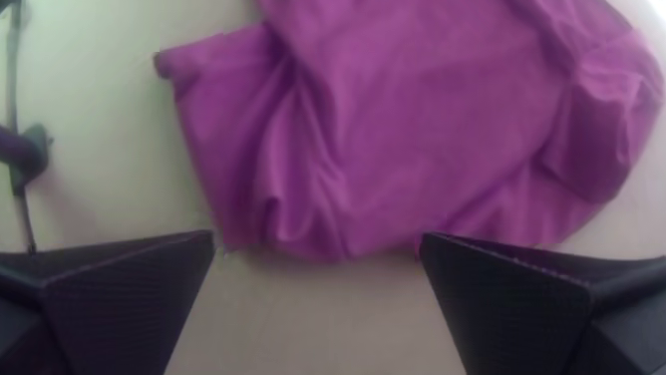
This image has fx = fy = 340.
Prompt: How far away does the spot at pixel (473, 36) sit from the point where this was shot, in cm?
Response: 23.2

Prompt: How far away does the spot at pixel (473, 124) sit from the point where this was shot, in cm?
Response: 20.7

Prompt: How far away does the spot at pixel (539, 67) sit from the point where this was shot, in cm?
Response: 21.6

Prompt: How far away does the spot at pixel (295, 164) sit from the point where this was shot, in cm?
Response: 18.4

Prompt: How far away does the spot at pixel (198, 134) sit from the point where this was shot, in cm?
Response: 19.1

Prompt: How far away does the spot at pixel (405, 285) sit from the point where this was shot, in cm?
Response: 19.9

